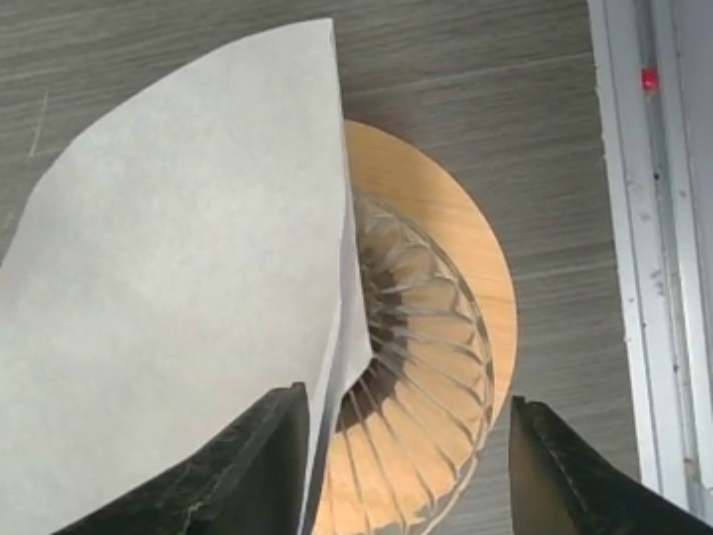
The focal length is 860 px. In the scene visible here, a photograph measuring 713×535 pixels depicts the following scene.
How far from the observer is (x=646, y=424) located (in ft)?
1.258

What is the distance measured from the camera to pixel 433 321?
0.770 ft

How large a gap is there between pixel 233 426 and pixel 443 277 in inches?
4.64

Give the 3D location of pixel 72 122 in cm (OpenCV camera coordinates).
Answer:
(-11.9, -6.1, 37.6)

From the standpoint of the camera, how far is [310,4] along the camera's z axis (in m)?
0.364

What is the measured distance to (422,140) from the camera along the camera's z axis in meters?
0.370

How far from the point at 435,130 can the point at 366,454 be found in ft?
0.563

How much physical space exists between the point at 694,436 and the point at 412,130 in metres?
0.196

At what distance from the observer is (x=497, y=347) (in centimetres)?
23.5

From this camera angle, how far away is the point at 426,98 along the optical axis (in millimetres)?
367

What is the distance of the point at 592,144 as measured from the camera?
0.367 meters

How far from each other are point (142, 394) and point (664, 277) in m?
0.283

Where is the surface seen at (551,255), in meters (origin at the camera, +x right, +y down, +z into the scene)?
(0.087, -0.005, 0.376)

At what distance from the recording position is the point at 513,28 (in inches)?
14.22

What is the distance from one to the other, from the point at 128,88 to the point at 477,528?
0.251 metres

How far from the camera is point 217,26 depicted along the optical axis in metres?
0.368

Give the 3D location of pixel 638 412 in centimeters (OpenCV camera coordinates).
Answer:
(13.0, 6.7, 38.3)

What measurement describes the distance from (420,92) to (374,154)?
147 millimetres
